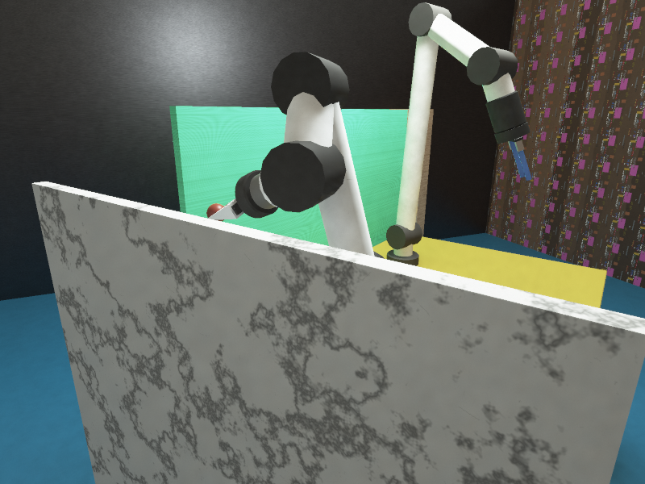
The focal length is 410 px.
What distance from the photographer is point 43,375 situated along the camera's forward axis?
207.2cm

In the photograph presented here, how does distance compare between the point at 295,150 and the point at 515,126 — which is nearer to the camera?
the point at 295,150

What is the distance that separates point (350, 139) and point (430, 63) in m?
0.316

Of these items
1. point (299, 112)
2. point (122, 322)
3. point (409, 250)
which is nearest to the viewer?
point (122, 322)

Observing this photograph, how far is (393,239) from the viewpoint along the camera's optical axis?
131.9cm

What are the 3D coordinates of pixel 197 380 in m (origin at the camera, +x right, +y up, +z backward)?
(-0.144, -0.158, -0.468)

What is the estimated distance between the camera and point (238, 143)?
927mm

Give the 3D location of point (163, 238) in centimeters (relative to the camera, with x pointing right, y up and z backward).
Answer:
(-17.1, 0.4, -43.8)

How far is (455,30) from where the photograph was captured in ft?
3.348

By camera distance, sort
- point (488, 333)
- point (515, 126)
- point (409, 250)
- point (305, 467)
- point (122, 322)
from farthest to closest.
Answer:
point (409, 250) → point (515, 126) → point (122, 322) → point (305, 467) → point (488, 333)

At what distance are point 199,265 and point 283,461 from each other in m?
0.212

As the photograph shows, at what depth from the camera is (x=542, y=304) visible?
0.759 feet

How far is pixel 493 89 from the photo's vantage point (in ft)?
3.107

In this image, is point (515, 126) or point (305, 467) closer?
point (305, 467)

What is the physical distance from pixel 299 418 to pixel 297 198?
12.51 inches

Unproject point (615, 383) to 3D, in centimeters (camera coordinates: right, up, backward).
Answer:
(15.3, -7.4, -21.3)

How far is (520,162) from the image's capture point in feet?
3.364

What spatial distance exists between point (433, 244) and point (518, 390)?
1.362 metres

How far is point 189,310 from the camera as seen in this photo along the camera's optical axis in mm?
442

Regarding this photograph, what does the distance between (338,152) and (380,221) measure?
926mm

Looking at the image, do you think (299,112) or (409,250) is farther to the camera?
(409,250)

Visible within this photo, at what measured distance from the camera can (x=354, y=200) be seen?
711mm

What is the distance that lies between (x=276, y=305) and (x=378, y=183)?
1.198 m
